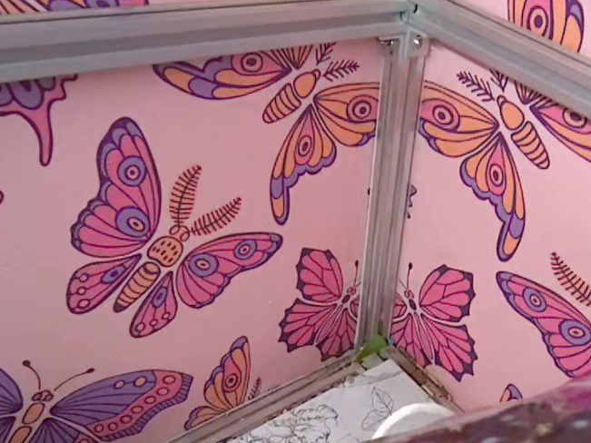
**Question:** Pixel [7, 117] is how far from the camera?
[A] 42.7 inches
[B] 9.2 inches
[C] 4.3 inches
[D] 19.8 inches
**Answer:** D

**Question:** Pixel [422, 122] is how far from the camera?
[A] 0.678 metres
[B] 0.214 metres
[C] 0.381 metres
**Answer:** A

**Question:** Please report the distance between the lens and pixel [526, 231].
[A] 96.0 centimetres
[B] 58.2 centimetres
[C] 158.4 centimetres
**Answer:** B

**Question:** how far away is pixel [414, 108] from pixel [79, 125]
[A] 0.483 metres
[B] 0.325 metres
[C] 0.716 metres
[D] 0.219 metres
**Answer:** B

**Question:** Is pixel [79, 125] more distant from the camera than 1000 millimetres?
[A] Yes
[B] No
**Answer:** B

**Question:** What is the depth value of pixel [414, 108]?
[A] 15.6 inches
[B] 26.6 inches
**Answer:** B

